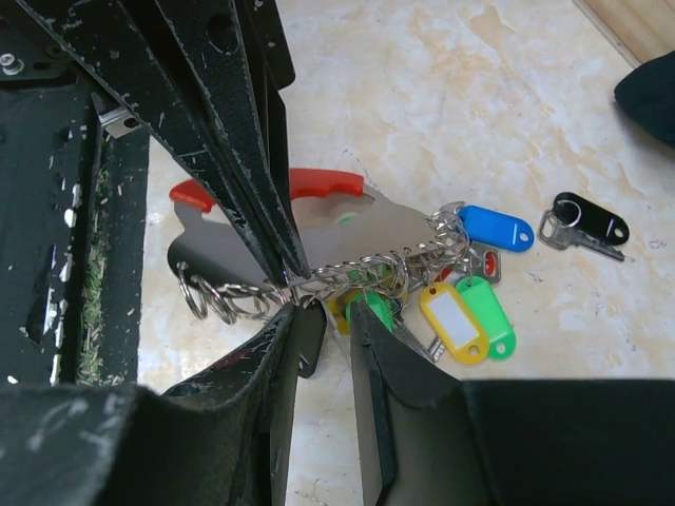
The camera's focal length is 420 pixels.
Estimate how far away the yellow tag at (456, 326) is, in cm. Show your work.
True span ≈ 4.8 cm
Endpoints: (429, 286), (480, 360)
Apparent span = √((480 - 429)² + (360 - 286)²) = 90 px
Depth = focal length · true span / apparent span = 420 · 4.8 / 90 = 22.4 cm
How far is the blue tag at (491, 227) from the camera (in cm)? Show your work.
True span ≈ 4.6 cm
Endpoints: (461, 219), (533, 240)
Apparent span = √((533 - 461)² + (240 - 219)²) = 75 px
Depth = focal length · true span / apparent span = 420 · 4.6 / 75 = 25.8 cm
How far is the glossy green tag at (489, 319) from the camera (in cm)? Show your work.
True span ≈ 4.8 cm
Endpoints: (470, 277), (507, 357)
Apparent span = √((507 - 470)² + (357 - 277)²) = 88 px
Depth = focal length · true span / apparent span = 420 · 4.8 / 88 = 22.9 cm
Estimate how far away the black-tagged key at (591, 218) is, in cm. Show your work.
True span ≈ 4.9 cm
Endpoints: (554, 202), (629, 236)
Apparent span = √((629 - 554)² + (236 - 202)²) = 82 px
Depth = focal length · true span / apparent span = 420 · 4.9 / 82 = 25.1 cm
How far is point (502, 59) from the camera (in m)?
0.292
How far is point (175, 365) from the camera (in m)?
0.224
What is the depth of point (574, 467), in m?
0.031
